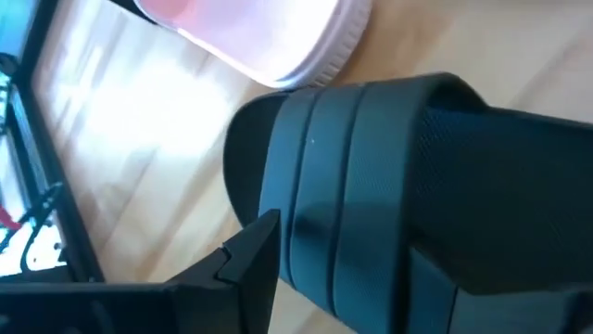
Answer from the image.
How far would my fingertips travel in a straight line to get to the dark slide @ column 409, row 153? (in centimeters) Reply in plain English.
Answer:
That's about 4.2 cm.
What distance along the pointing axis separates the jaws from the pink slide @ column 284, row 40? (in centimeters) Reply in plain English.
Answer:
8.6 cm ahead.
In the gripper's frame, what's the up/down move from the current aim to the pink slide @ column 284, row 40? (in centimeters) Reply in plain English.
Answer:
Approximately 6.6 cm up.
Need the left-right offset of the pink slide @ column 284, row 40 wrt the fingertips. (in centimeters) Reply in plain English.
Answer:
About 1.8 cm to the left.
